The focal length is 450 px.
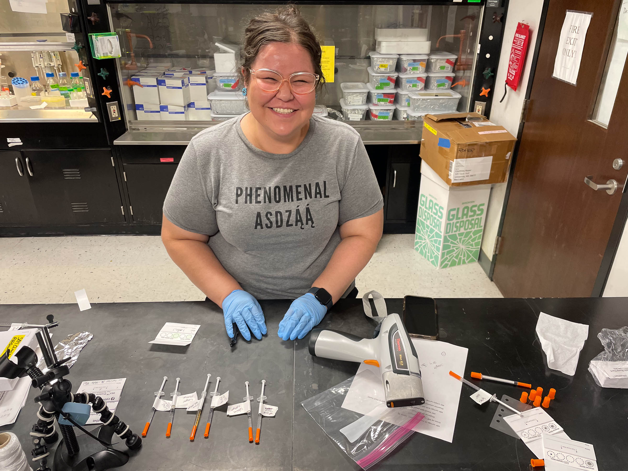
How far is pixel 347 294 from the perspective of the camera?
5.11 feet

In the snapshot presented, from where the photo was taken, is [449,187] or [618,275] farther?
[449,187]

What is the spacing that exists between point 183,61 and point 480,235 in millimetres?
2377

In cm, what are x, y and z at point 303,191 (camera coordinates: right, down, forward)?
(-3, -13, 131)

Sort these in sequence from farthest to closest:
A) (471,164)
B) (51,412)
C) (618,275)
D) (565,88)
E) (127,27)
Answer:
(127,27)
(471,164)
(565,88)
(618,275)
(51,412)

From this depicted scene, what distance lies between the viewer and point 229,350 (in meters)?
1.13

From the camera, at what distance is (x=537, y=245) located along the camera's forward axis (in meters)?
2.31

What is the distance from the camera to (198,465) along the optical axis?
33.3 inches

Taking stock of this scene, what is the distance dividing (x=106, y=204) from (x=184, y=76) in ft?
3.49

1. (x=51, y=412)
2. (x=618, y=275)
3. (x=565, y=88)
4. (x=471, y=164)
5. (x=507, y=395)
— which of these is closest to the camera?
(x=51, y=412)

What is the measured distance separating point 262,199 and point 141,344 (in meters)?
0.50

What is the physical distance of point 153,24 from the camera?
2986mm

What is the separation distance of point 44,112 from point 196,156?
2.43 m

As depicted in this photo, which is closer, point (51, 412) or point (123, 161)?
point (51, 412)

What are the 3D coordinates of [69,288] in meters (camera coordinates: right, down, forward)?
(-1.49, 0.33, 2.73)

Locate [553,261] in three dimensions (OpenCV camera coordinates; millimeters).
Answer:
(1155, 127, 2146)

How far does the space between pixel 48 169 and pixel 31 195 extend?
0.82 feet

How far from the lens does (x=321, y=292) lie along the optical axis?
128 cm

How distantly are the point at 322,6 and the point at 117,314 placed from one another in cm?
256

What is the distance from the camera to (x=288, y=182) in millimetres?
1293

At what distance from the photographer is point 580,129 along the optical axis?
1.93m

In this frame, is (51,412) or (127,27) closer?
(51,412)

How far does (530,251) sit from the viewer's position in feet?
7.83
